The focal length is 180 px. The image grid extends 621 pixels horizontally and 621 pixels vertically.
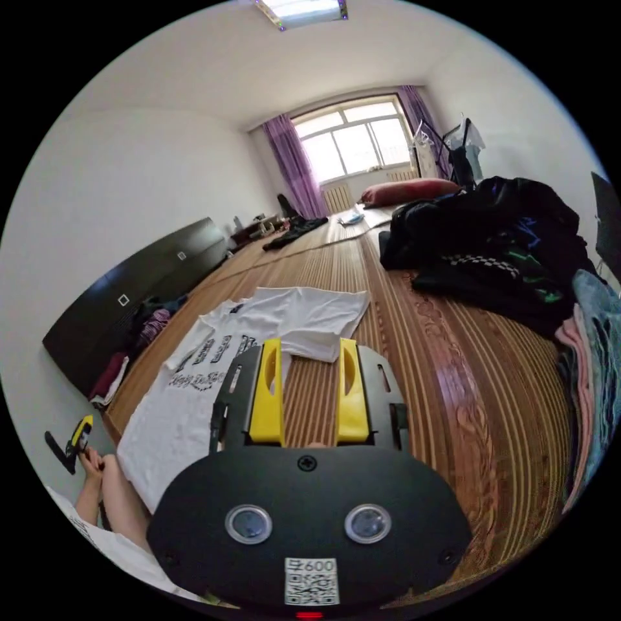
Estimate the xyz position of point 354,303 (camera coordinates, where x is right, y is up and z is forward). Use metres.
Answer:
(0.126, 0.044, 0.482)

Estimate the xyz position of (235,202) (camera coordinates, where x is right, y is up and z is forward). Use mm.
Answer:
(-1310, 2094, 2755)

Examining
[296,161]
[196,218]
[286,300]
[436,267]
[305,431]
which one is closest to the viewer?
[305,431]

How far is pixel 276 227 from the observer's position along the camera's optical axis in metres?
2.911

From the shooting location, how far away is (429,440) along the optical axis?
0.175m

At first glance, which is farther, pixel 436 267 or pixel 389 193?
pixel 389 193

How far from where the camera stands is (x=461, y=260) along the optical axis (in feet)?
1.204

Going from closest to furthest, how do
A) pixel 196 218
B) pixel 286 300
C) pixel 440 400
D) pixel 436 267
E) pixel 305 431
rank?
pixel 440 400 → pixel 305 431 → pixel 436 267 → pixel 286 300 → pixel 196 218

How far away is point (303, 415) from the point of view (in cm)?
30.0

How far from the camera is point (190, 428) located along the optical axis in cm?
35.3

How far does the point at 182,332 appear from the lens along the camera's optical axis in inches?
32.53

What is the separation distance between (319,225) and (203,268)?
1.443 meters

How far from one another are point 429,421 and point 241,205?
3794 mm

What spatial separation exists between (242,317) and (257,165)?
16.151ft

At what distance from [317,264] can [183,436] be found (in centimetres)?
77.8

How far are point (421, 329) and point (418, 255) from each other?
0.851 feet

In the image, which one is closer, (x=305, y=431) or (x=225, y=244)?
(x=305, y=431)

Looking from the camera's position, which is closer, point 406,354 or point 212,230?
point 406,354

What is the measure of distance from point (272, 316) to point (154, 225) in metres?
2.108

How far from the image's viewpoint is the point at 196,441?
1.053 ft

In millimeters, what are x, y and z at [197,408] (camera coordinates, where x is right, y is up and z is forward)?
(-292, -235, 398)

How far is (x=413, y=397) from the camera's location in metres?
0.231

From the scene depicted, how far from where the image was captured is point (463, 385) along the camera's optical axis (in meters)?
0.201
